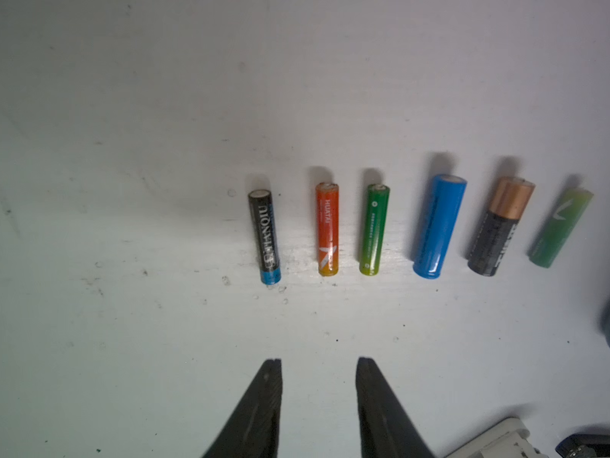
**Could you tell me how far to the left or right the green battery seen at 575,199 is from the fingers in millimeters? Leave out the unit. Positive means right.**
+129

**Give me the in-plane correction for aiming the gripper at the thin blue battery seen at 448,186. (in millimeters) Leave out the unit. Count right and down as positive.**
[+55, -51]

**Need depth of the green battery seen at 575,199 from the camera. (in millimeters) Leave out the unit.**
130

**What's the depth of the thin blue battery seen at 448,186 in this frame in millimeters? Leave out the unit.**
113

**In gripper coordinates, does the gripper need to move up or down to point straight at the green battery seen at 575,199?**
up

